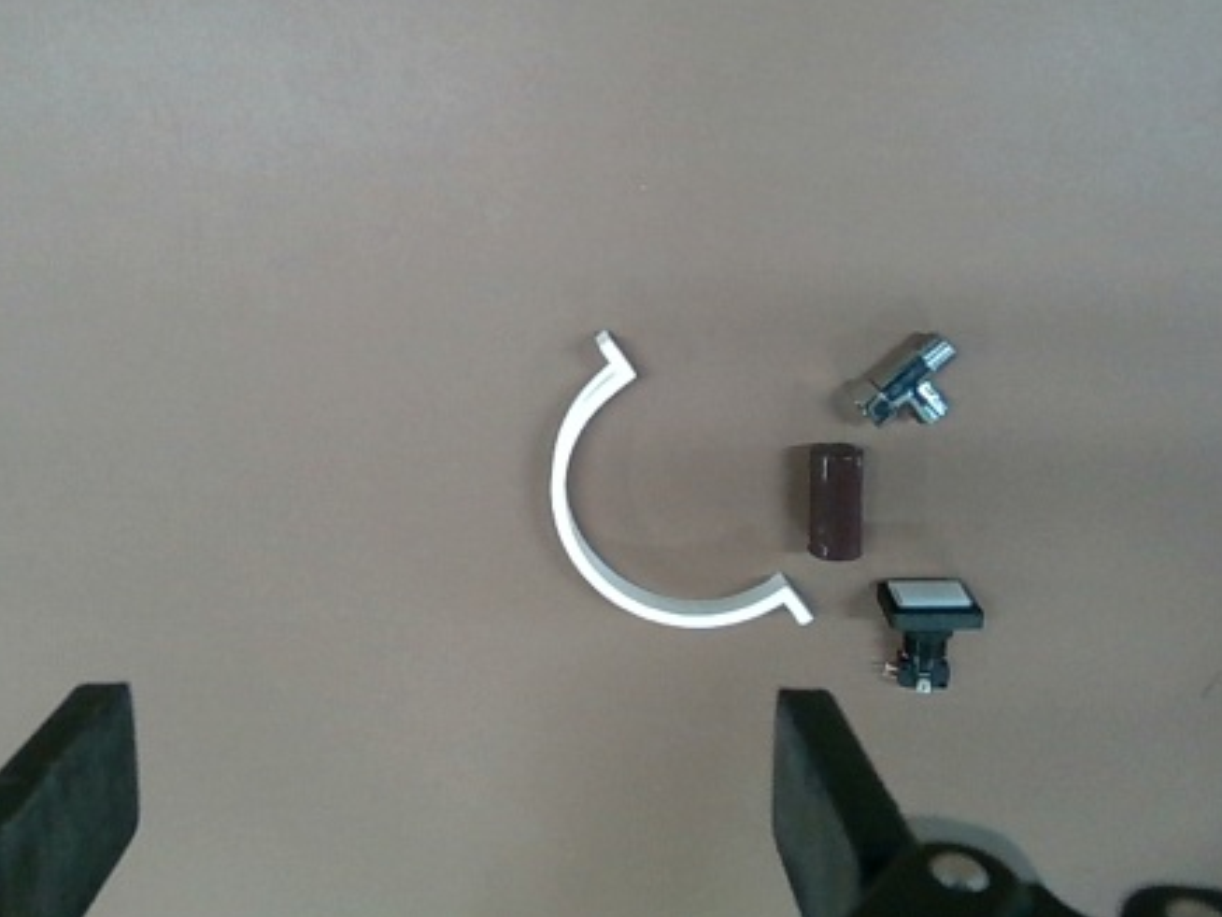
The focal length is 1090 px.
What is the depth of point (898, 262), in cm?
59.8
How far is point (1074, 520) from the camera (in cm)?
61.5
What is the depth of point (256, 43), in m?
0.597
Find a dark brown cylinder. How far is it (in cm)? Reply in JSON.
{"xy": [833, 539], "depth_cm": 59.7}
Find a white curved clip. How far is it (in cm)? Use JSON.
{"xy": [777, 593], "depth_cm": 60.9}
